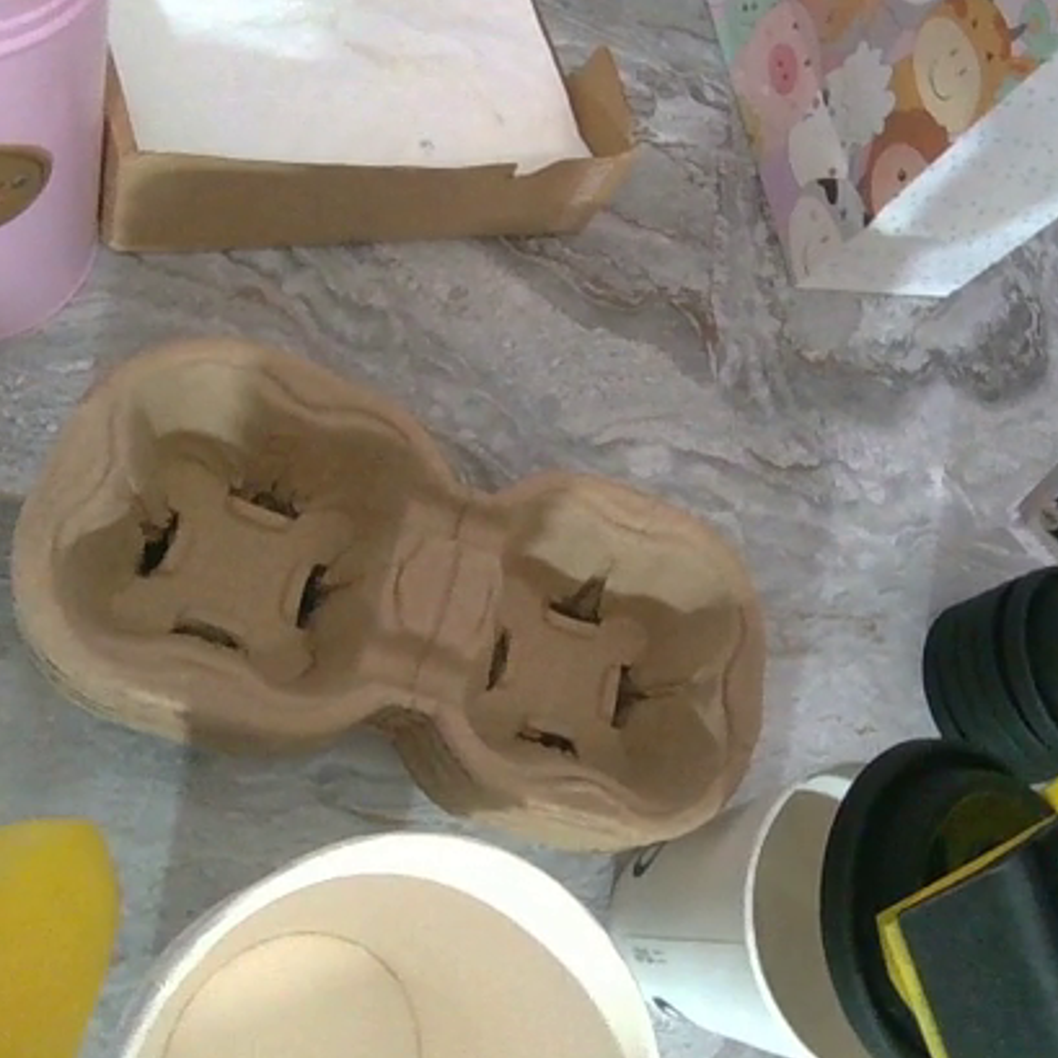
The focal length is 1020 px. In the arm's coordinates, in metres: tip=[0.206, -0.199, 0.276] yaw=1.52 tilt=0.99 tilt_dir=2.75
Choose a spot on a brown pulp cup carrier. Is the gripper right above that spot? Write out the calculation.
Brown pulp cup carrier: pixel (397, 585)
Going straight down, the gripper lands at: (267, 947)
Error right in the image ≈ 0.020 m
Error up in the image ≈ 0.093 m
Image right, in the arm's axes = (cos(yaw), sin(yaw)) = (cos(1.52), sin(1.52)) = (0.051, 0.999)
Image up, in the arm's axes = (-sin(yaw), cos(yaw)) = (-0.999, 0.051)
Move = error right × image right + error up × image up = 0.020 × (0.051, 0.999) + 0.093 × (-0.999, 0.051) = (-0.092, 0.025) m
Target = tip + move = (0.206, -0.199) + (-0.092, 0.025) = (0.114, -0.174) m
Length of the move = √((-0.092)² + 0.025²) = 0.095 m
Lined up (within 0.02 m)? 0.095 ≥ 0.02, so no
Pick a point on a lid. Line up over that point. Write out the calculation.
Lid: pixel (870, 867)
Going straight down, the gripper lands at: (267, 947)
Error right in the image ≈ 0.132 m
Error up in the image ≈ 0.019 m
Image right, in the arm's axes = (cos(yaw), sin(yaw)) = (cos(1.52), sin(1.52)) = (0.051, 0.999)
Image up, in the arm's axes = (-sin(yaw), cos(yaw)) = (-0.999, 0.051)
Move = error right × image right + error up × image up = 0.132 × (0.051, 0.999) + 0.019 × (-0.999, 0.051) = (-0.012, 0.133) m
Target = tip + move = (0.206, -0.199) + (-0.012, 0.133) = (0.194, -0.066) m
Length of the move = √((-0.012)² + 0.133²) = 0.134 m
Already lined up (within 0.02 m)? 0.134 ≥ 0.02, so no
